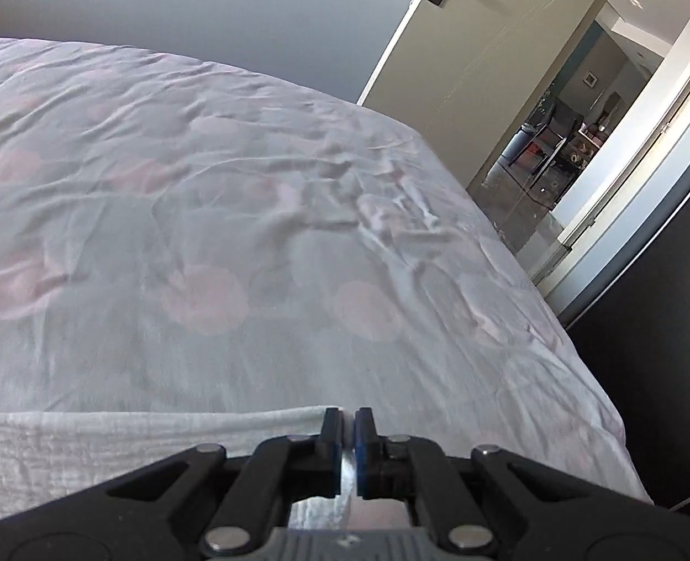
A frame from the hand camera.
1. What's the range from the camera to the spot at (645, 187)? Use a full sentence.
The estimated depth of the spot at (645, 187) from the camera is 1.17 metres.
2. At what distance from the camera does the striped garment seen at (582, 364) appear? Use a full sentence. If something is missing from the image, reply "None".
None
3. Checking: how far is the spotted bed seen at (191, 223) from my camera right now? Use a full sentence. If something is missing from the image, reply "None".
The spotted bed seen at (191, 223) lies at roughly 0.36 metres from the camera.
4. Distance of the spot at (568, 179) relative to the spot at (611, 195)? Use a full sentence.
The spot at (568, 179) lies at a distance from the spot at (611, 195) of about 1.46 metres.
